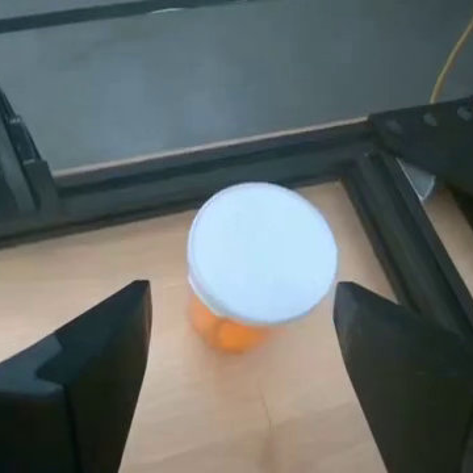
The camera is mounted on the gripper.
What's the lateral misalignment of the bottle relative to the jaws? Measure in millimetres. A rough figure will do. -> right 7
